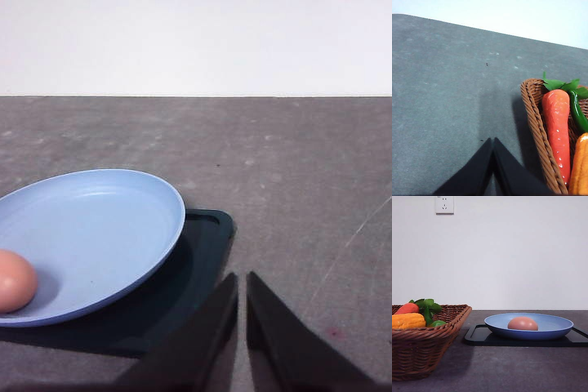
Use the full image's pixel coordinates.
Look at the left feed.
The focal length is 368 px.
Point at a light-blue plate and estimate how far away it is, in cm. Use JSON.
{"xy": [111, 230], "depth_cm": 35.0}
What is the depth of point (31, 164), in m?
0.501
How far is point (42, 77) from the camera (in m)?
0.746
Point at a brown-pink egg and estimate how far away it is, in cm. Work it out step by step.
Pixel: (3, 280)
Opposite edges: (5, 250), (5, 313)
Size in the image = 313 - 250 = 63 px
Real size ≈ 4.6 cm
Depth = focal length × real size / size in the image = 368 × 4.6 / 63 = 26.9 cm
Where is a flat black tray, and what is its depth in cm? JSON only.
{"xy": [192, 278], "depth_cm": 29.8}
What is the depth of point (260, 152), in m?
0.499
